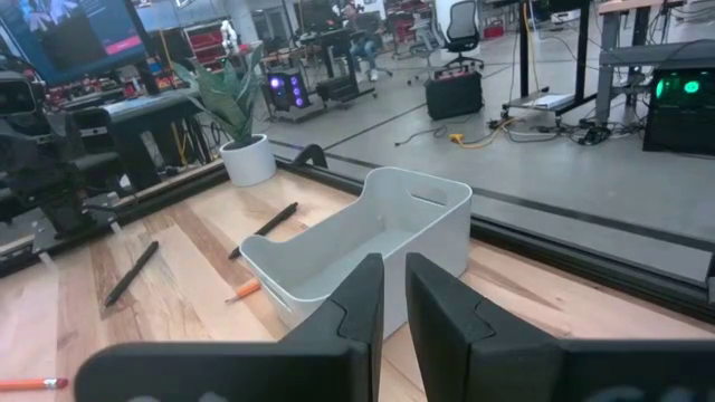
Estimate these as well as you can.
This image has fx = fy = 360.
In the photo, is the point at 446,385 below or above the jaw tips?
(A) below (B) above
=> A
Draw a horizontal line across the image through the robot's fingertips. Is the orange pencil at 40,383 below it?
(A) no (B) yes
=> B
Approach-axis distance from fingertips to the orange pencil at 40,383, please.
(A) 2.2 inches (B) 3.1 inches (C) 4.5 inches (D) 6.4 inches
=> D
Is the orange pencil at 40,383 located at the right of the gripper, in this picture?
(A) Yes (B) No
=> B
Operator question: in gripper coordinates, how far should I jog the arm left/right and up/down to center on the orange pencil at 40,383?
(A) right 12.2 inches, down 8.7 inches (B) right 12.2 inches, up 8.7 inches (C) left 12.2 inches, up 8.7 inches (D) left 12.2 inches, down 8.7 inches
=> D
